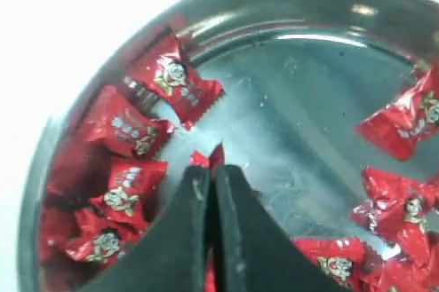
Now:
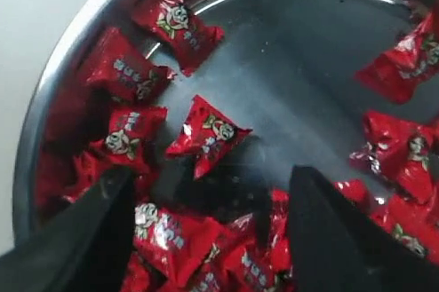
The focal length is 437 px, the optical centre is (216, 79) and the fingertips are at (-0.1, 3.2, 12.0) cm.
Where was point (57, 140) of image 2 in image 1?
[60, 194]
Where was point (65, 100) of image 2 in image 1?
[67, 156]
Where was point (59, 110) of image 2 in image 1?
[62, 165]
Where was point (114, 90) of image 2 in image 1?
[112, 146]
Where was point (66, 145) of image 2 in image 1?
[68, 199]
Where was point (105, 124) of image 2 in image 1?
[104, 181]
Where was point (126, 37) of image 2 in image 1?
[124, 95]
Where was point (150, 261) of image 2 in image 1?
out of view
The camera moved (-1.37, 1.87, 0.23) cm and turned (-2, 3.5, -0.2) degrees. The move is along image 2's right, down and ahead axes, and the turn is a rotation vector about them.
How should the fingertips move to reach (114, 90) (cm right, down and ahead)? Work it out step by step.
Match in image 1: (112, 146)
Lens distortion: small
Without the rotation = (112, 146) rotated by (2, -3.5, 0.2) degrees = (84, 131)
Parallax in y = 131 - 90 = 41 px
Pixels from centre = 131 - 79 = 52 px
Depth = (focal length * move down - pixels from centre * move ahead) / parallax = (437 * 1.87 - 52 * 0.23) / 41 = (817.19 - 11.96) / 41 = 805.23 / 41 = 19.6 cm
Right of the camera = (x - centre x) * depth / focal length = (114 - 216) * 19.6 / 437 = -4.6 cm
Down from the camera = (y - centre y) * depth / focal length = (90 - 79) * 19.6 / 437 = 0.5 cm
Offset = (right, down, depth) - fingertips = (-4.6, 0.5, 19.6) - (-0.1, 3.2, 12.0) = (-4.5, -2.7, 7.6) cm
Between the fingers? no
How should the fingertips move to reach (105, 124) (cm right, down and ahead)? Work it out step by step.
Match in image 1: (104, 181)
Lens distortion: small
Without the rotation = (104, 181) rotated by (2, -3.5, 0.2) degrees = (76, 166)
Parallax in y = 166 - 124 = 42 px
Pixels from centre = 166 - 79 = 87 px
Depth = (focal length * move down - pixels from centre * move ahead) / parallax = (437 * 1.87 - 87 * 0.23) / 42 = (817.19 - 20.01) / 42 = 797.18 / 42 = 19.0 cm
Right of the camera = (x - centre x) * depth / focal length = (105 - 216) * 19.0 / 437 = -4.8 cm
Down from the camera = (y - centre y) * depth / focal length = (124 - 79) * 19.0 / 437 = 2.0 cm
Offset = (right, down, depth) - fingertips = (-4.8, 2.0, 19.0) - (-0.1, 3.2, 12.0) = (-4.7, -1.2, 7.0) cm
Between the fingers? no
